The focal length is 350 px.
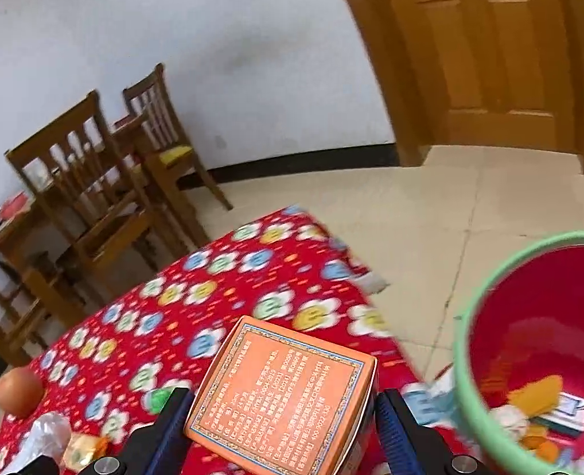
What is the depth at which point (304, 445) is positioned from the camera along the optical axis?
0.280ft

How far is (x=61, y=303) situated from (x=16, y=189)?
991 mm

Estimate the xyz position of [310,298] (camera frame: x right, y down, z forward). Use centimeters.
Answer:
(1.6, 5.3, 30.9)

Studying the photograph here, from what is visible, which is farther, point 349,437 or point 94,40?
point 94,40

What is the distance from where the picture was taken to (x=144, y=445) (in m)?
0.074

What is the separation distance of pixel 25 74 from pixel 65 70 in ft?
1.079

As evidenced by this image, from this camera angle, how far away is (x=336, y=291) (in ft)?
0.992

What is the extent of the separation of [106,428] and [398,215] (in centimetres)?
126.2

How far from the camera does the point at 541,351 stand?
0.335 metres

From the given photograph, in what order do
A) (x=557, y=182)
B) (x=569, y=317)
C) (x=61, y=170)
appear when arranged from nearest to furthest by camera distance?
(x=569, y=317)
(x=61, y=170)
(x=557, y=182)

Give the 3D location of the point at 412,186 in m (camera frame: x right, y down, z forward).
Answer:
(0.519, -0.232, 1.478)

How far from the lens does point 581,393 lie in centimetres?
31.7

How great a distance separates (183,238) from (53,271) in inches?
26.78

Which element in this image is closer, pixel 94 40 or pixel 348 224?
pixel 348 224

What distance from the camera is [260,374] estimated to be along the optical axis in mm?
102

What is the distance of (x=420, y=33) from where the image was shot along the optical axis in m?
1.370

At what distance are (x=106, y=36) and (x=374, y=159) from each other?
200.3 cm

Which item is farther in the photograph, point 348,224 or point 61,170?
point 348,224

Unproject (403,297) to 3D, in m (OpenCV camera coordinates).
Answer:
(0.332, 0.170, 1.011)

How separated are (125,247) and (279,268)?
109.3cm

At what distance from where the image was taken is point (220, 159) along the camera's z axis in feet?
7.579

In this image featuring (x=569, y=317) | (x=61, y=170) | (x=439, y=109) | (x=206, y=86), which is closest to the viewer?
(x=569, y=317)

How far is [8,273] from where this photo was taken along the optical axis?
1.816 meters
